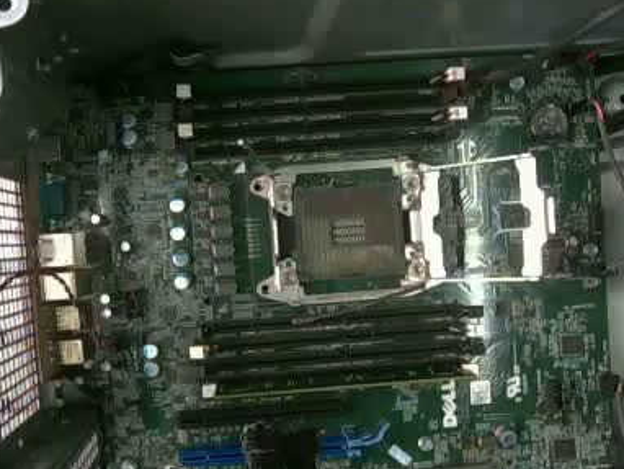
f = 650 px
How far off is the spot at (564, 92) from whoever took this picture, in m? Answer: 0.37
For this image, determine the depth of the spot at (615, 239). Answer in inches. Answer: 15
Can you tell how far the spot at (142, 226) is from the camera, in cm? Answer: 34
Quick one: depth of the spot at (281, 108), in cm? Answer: 35
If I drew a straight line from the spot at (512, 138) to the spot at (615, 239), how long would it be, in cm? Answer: 8
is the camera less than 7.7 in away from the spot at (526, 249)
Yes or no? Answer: no
